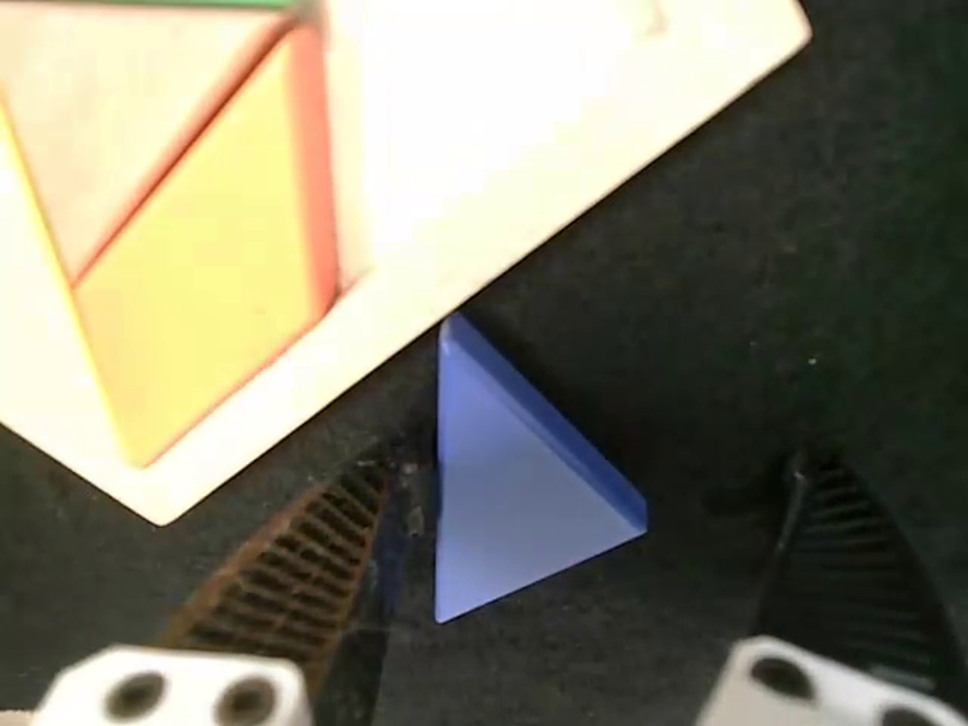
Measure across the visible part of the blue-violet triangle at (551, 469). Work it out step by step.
Real size ≈ 2.9 cm
Edge pixels: (437, 468), (617, 471)
Size in pixels = √((617 - 437)² + (471 - 468)²) = 180 px
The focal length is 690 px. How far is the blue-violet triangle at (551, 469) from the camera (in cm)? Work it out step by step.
Depth = focal length × real size / size in pixels = 690 × 2.9 / 180 = 11.1 cm
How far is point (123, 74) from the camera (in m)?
0.081
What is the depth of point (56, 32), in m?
0.080
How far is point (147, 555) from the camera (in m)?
0.141
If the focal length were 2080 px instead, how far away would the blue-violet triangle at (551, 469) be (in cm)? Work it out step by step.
Depth = focal length × real size / size in pixels = 2080 × 2.9 / 180 = 33.5 cm
